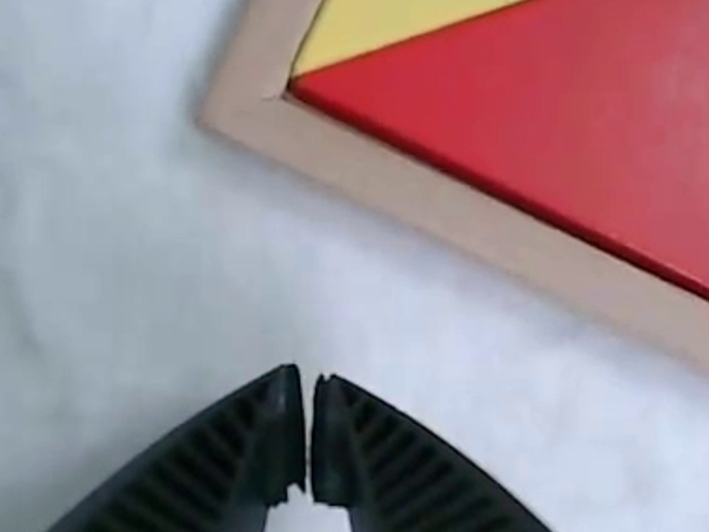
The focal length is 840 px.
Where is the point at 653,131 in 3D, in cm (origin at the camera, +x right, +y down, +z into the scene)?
(5.5, -2.5, 15.5)

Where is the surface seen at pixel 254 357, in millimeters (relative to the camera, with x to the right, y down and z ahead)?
(-18, 17, 152)

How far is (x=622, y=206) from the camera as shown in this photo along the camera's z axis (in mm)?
153

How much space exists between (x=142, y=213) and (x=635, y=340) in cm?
9.4

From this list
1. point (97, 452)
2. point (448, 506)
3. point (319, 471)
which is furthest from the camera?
point (97, 452)

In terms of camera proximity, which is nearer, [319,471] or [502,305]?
[319,471]

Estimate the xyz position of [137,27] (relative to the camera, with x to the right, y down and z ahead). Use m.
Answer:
(-0.040, -0.043, 0.156)

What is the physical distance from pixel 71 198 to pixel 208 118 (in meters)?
0.029

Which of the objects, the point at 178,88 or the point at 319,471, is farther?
the point at 178,88

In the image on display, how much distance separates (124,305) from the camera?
152 millimetres

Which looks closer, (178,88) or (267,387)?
(267,387)

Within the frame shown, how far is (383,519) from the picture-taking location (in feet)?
0.331

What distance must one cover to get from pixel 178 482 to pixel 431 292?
2.57 inches

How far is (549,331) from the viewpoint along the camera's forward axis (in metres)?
0.156

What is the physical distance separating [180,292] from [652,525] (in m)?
0.097

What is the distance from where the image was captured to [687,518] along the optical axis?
0.155 m

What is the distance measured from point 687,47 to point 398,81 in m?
0.054

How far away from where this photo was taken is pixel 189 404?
151 millimetres

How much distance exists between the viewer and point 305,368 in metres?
0.153

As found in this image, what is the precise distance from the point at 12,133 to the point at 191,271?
40mm

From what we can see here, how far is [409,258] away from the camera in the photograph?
0.512 ft

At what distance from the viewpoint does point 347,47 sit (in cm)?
15.2

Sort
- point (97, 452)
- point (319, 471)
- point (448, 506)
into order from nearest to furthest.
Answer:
point (448, 506), point (319, 471), point (97, 452)
